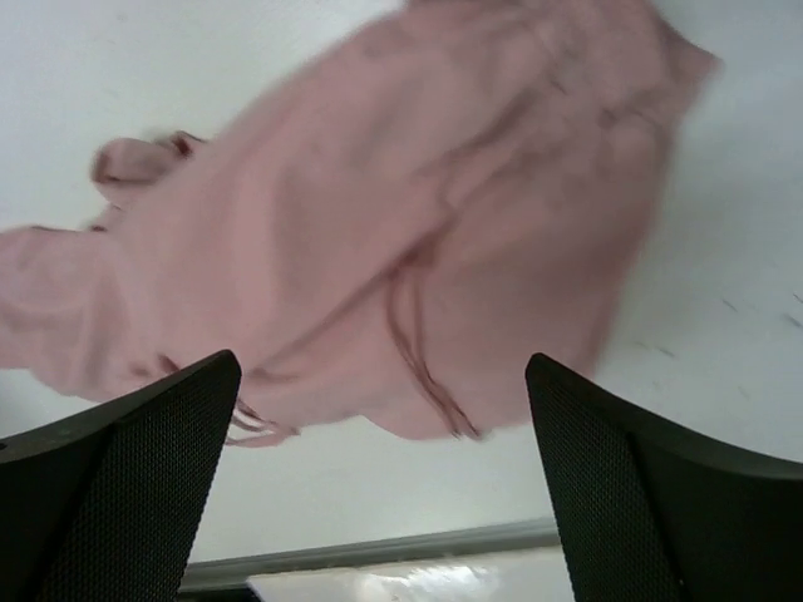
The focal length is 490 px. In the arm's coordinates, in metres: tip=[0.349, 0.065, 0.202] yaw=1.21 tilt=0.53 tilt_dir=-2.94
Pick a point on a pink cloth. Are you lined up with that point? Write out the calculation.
Pink cloth: pixel (422, 216)
Where the gripper would land: (470, 228)
Offset right in the picture ≈ -0.026 m
Offset up in the picture ≈ 0.007 m
Picture right, in the arm's axes = (cos(yaw), sin(yaw)) = (cos(1.21), sin(1.21)) = (0.353, 0.936)
Picture up, in the arm's axes = (-sin(yaw), cos(yaw)) = (-0.936, 0.353)
Move = offset right × picture right + offset up × picture up = -0.026 × (0.353, 0.936) + 0.007 × (-0.936, 0.353) = (-0.016, -0.022) m
New position = tip + move = (0.349, 0.065) + (-0.016, -0.022) = (0.333, 0.043) m
Length of the move = √((-0.016)² + (-0.022)²) = 0.027 m
Lined up (within 0.02 m)? 0.027 ≥ 0.02, so no
